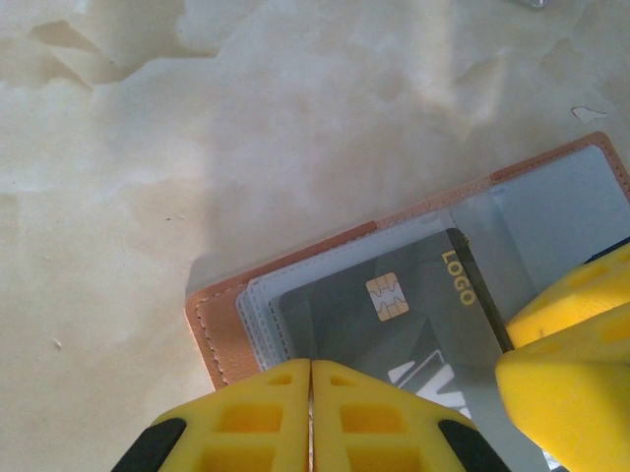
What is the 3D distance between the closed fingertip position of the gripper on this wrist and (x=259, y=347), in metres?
0.015

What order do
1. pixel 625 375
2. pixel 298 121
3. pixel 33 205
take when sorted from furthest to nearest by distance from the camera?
pixel 298 121, pixel 33 205, pixel 625 375

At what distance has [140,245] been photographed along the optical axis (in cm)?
9.9

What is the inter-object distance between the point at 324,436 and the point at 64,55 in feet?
0.366

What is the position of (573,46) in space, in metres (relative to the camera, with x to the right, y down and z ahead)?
(0.103, -0.075, 0.148)

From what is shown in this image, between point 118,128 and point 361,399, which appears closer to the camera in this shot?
point 361,399

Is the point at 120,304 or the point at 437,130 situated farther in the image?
the point at 437,130

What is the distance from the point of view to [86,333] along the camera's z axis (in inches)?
3.66

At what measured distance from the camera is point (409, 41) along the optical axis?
0.129 metres

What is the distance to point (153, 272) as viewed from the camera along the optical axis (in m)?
0.099

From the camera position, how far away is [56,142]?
9.7cm

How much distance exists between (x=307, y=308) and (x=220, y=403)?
0.036 m

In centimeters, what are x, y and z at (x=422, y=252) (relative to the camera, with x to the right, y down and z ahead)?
(3.2, 0.4, 10.7)

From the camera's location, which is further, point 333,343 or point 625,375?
point 333,343

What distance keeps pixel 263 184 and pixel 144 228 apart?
0.034 metres

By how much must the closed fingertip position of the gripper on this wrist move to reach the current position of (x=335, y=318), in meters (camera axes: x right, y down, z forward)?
(0.006, -0.014, 0.006)

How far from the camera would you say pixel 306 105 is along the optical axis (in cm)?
11.6

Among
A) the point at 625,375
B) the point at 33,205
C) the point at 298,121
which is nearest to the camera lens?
the point at 625,375

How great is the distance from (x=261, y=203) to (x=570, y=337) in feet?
0.257

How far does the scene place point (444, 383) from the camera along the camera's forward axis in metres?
0.101

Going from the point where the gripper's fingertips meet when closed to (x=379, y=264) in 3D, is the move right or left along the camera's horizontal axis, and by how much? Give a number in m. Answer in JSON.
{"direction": "right", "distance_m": 0.018}

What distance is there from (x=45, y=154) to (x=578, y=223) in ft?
0.518

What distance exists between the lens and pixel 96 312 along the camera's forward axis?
3.71 inches

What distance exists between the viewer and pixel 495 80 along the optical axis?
0.447 ft

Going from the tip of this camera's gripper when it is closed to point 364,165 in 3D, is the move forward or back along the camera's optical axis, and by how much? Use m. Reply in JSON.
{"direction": "forward", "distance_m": 0.025}

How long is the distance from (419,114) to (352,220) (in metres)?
0.044

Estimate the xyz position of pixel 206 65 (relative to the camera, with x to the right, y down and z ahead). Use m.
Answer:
(-0.029, -0.050, 0.110)
